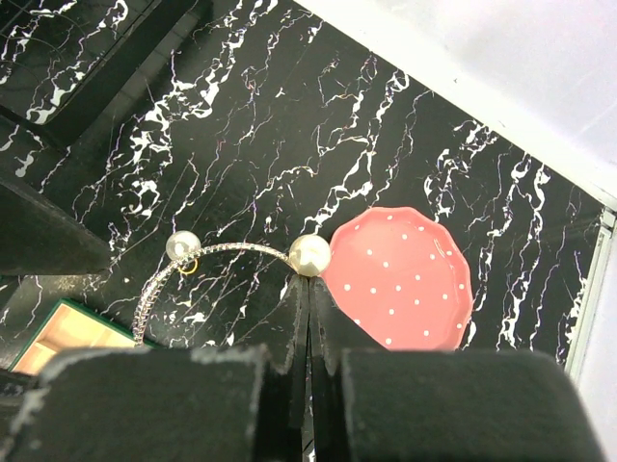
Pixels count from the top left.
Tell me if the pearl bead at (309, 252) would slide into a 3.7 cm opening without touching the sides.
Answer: Yes
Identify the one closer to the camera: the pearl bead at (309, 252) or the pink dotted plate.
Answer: pearl bead
